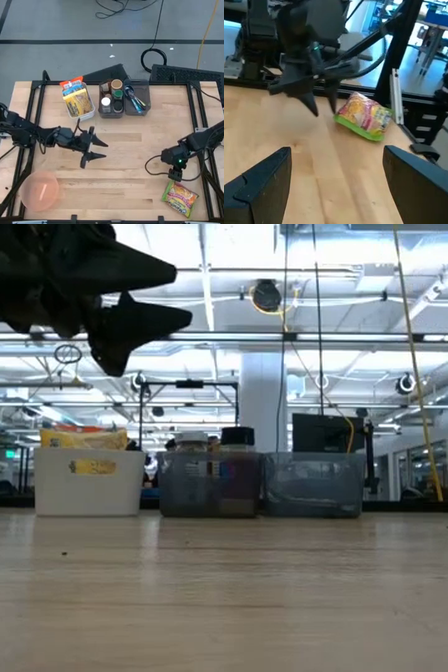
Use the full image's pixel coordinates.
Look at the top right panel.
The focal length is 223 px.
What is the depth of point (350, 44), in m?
0.935
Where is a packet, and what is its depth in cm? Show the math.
Pixel: (363, 115)
Edges: (343, 105), (385, 128)
Span in pixels = √((385 - 343)² + (128 - 105)²) = 48 px
Real span ≈ 10.2 cm
Distance = focal length × real span / span in pixels = 223 × 10.2 / 48 = 47.4 cm
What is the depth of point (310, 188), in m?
0.312
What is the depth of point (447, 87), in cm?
68.2
